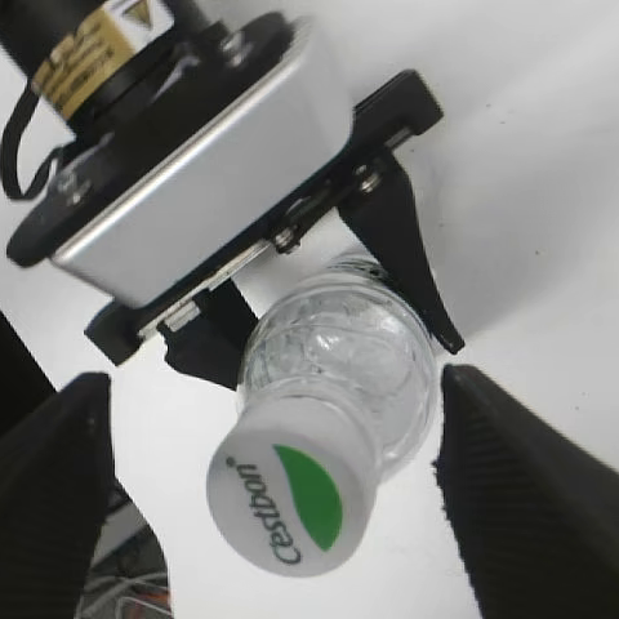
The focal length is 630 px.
Determine whether the bottle is wider than 0.03 meters. True or false?
=> true
So how far away from us is the white cap in this picture?
=> 0.122 meters
Judging by the image, how wide do you think the white cap is?
=> 0.032 meters
Looking at this photo, what's the depth of the bottle?
=> 0.146 meters
